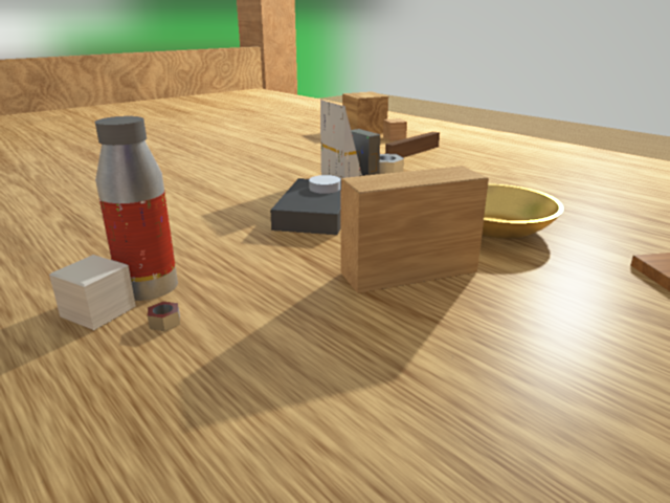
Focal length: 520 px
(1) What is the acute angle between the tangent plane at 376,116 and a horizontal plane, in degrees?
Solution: about 90°
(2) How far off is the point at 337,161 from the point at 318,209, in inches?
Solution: about 5.2 inches
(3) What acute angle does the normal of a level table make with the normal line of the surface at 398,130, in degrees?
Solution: about 90°
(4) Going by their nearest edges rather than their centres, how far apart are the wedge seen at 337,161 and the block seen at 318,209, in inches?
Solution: about 1.1 inches
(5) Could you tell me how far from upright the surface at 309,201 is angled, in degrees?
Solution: about 90°
